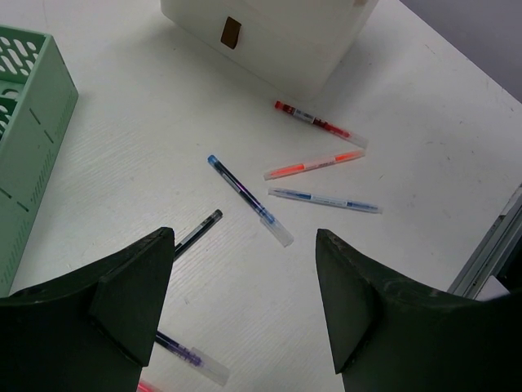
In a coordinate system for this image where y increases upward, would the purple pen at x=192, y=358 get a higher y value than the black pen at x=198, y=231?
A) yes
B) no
B
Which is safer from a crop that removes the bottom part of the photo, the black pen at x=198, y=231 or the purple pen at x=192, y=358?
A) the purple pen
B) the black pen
B
